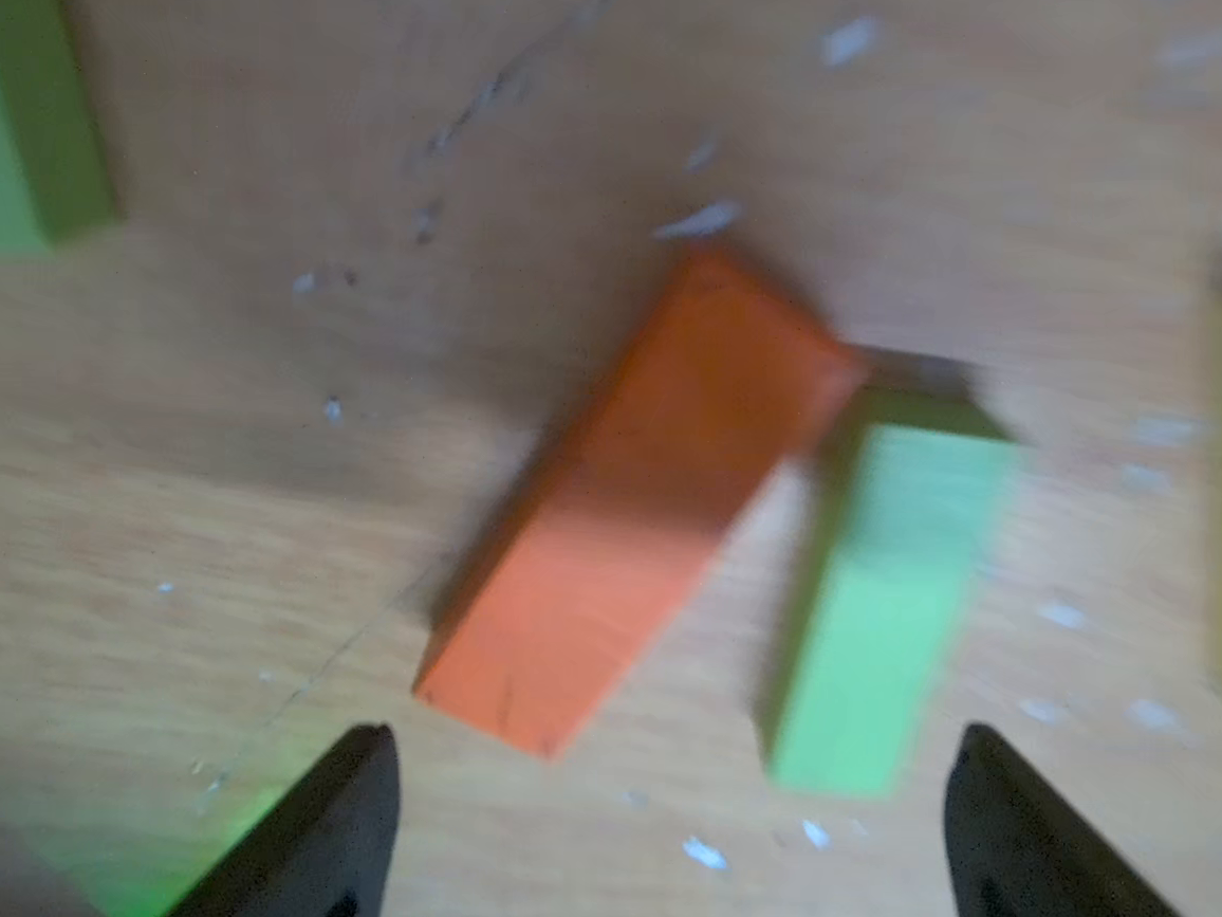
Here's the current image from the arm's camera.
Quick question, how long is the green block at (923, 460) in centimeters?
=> Probably 7.6 cm.
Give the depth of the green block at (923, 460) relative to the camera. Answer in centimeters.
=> Its depth is about 10.8 cm.
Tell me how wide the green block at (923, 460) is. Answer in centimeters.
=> 2.7 cm wide.
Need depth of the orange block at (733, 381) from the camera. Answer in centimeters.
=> I'd say 10.3 cm.
